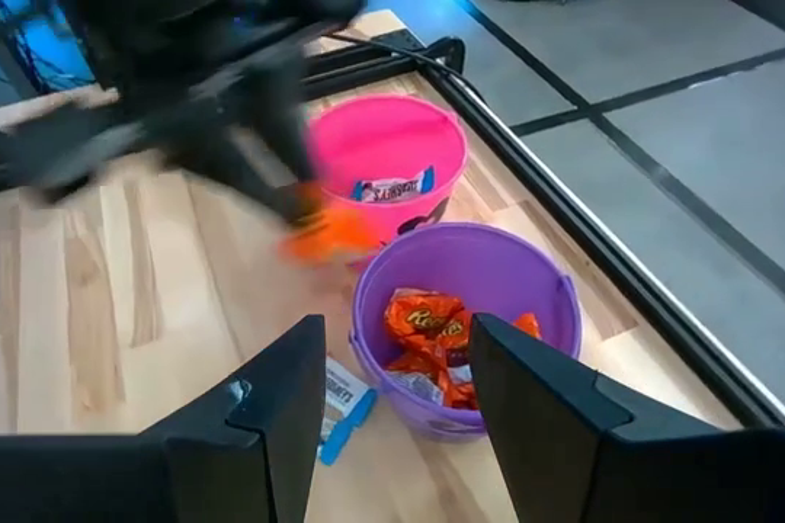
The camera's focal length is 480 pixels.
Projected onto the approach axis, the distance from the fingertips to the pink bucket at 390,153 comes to 40.2 cm.
